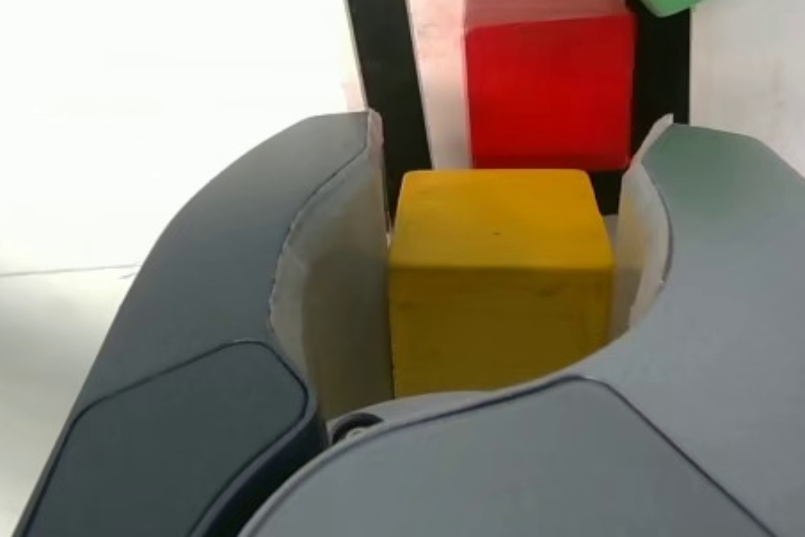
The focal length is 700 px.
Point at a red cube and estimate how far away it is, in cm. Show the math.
Pixel: (549, 54)
Endpoints: (466, 77), (631, 77)
Apparent size = 631 − 466 = 165 px
Real size ≈ 4.0 cm
Depth = focal length × real size / apparent size = 700 × 4.0 / 165 = 17.0 cm
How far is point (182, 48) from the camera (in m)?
0.22
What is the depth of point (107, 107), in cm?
23.1
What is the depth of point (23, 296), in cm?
27.3
